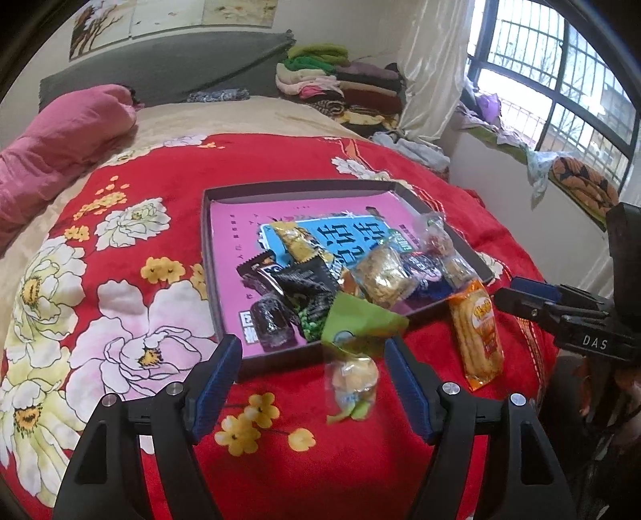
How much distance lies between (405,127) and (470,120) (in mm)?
523

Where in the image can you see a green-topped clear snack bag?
(353, 360)

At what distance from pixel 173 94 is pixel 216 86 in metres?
0.330

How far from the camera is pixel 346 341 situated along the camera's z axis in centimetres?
15.3

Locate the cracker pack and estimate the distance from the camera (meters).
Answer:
(477, 336), 0.182 meters

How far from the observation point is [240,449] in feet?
0.389

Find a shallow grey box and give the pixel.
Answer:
[208,224]

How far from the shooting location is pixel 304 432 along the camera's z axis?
13.9cm

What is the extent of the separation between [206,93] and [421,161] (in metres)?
1.544

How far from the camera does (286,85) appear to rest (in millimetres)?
1429

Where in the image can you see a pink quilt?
(60, 148)

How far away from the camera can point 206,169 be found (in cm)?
37.9

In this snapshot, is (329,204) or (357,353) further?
(329,204)

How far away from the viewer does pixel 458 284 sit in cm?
23.3

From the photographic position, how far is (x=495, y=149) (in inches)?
47.43

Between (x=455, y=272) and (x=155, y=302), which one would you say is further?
(x=455, y=272)

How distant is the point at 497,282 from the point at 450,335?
0.154 m

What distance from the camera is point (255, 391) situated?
5.80 inches

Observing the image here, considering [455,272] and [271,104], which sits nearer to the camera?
[455,272]

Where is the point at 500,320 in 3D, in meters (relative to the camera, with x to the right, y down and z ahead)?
(0.222, 0.056, 0.235)

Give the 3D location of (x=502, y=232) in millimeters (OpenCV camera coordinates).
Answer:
(381, -85, 393)
